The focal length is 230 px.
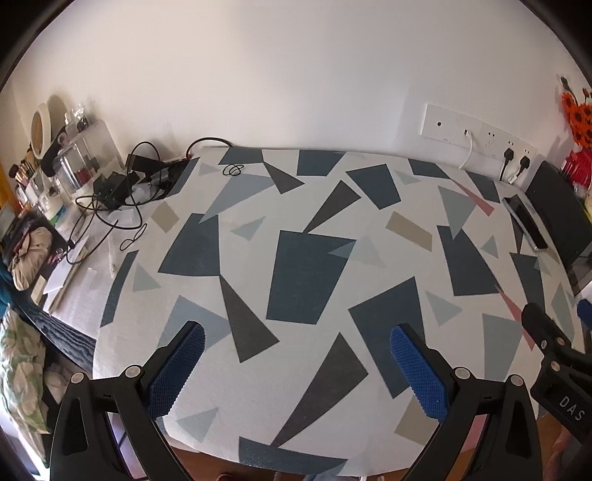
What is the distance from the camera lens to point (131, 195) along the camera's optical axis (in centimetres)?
44.1

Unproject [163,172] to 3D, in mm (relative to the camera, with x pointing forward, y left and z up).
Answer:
(507, 357, 230)

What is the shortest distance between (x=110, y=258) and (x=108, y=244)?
0.05 metres

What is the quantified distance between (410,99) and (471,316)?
1.465 ft

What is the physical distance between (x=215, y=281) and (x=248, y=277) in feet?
0.16

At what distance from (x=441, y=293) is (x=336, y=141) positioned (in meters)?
0.41

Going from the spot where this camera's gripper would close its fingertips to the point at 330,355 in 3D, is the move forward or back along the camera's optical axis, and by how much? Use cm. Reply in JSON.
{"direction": "forward", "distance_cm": 11.3}

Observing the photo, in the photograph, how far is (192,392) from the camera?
0.22 metres

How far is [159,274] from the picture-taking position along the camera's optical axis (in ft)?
1.03

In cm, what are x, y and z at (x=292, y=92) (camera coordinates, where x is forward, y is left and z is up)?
(40.3, 0.7, 36.0)

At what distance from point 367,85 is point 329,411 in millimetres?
564

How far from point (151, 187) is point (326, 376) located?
0.58 meters

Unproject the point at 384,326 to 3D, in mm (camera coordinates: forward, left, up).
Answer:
(256, -109, -85)

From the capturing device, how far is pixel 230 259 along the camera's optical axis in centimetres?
32.9

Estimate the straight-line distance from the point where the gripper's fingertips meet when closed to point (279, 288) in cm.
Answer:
17.0

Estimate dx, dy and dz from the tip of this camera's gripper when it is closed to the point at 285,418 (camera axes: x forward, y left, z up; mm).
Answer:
(72, 12, -140)

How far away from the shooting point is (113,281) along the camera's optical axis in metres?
0.30

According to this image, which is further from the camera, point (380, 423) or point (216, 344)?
point (216, 344)

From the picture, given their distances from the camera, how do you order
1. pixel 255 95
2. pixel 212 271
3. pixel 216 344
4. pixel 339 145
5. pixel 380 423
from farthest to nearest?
pixel 339 145 → pixel 255 95 → pixel 212 271 → pixel 216 344 → pixel 380 423

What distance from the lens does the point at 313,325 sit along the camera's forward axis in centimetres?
26.6

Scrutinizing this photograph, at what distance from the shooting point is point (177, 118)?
457 mm

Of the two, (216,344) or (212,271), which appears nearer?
(216,344)

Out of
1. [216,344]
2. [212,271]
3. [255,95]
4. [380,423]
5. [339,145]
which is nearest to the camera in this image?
[380,423]

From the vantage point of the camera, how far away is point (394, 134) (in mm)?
444

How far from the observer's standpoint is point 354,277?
30.0 centimetres

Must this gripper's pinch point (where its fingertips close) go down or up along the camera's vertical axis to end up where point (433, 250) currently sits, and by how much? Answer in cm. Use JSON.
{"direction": "up", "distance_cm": 4.6}
